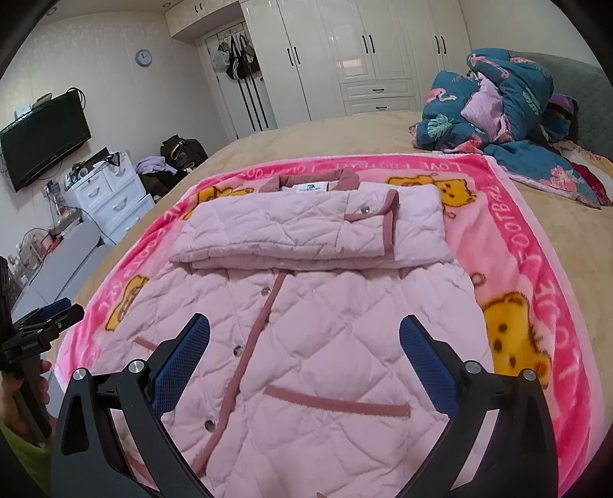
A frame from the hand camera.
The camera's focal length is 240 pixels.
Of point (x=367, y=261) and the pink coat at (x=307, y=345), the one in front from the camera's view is the pink coat at (x=307, y=345).
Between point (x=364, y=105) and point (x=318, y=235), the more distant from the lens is point (x=364, y=105).
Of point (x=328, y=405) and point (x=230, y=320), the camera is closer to point (x=328, y=405).
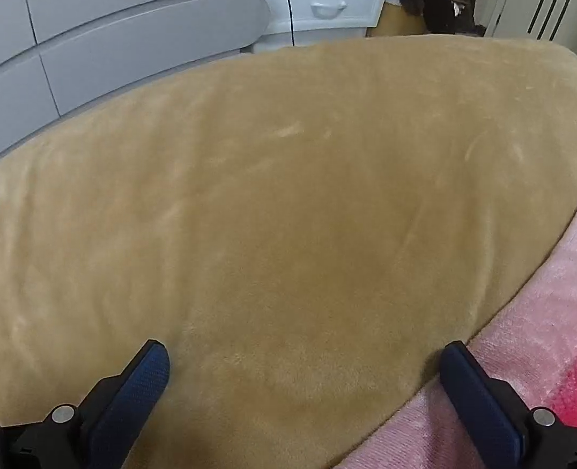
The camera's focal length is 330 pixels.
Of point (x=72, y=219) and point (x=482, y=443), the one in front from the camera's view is point (x=482, y=443).
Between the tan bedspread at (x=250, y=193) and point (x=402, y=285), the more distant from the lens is the tan bedspread at (x=250, y=193).
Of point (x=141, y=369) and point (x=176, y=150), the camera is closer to point (x=141, y=369).
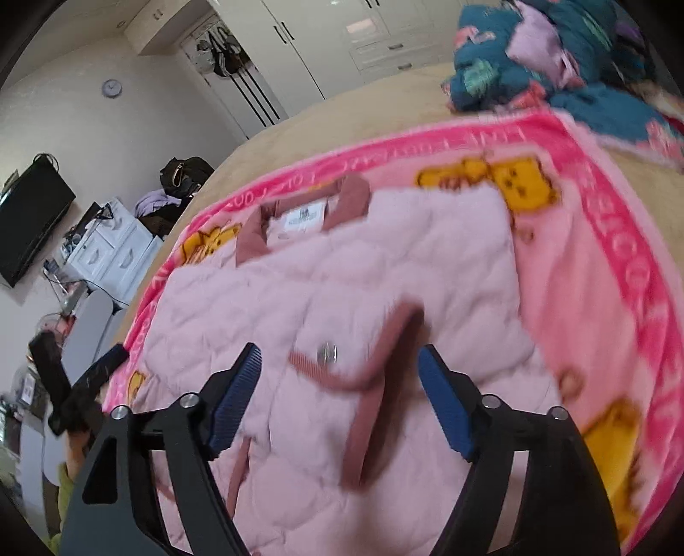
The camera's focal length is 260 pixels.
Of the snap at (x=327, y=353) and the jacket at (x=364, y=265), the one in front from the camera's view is the snap.
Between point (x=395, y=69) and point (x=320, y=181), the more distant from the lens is point (x=395, y=69).
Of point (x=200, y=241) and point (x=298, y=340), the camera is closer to point (x=298, y=340).
